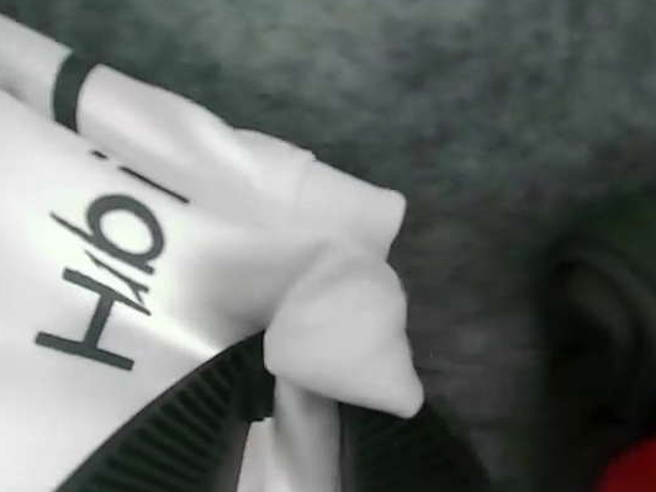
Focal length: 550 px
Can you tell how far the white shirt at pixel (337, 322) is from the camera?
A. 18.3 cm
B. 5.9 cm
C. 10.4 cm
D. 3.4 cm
C.
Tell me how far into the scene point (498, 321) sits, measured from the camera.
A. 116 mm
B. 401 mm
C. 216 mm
A.
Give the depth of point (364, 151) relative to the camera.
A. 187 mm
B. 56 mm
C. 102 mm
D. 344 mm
C.
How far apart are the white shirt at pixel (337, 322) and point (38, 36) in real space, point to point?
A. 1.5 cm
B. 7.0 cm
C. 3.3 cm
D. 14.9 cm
B.
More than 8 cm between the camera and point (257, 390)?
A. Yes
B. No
A.
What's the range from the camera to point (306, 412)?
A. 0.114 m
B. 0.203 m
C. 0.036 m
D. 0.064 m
A.
